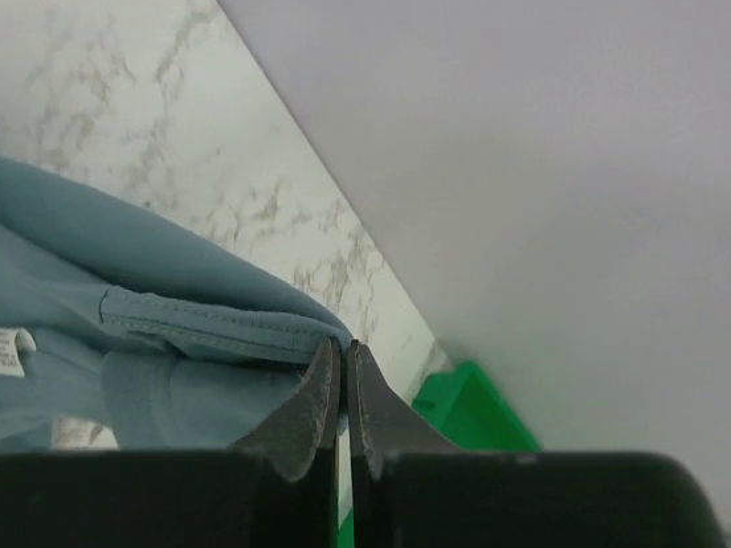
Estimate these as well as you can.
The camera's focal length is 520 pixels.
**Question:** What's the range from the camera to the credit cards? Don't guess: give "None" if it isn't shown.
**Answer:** None

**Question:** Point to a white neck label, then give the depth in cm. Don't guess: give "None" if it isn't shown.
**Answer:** x=4, y=348, 23.8 centimeters

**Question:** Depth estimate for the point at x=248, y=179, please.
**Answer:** About 47.7 centimeters.

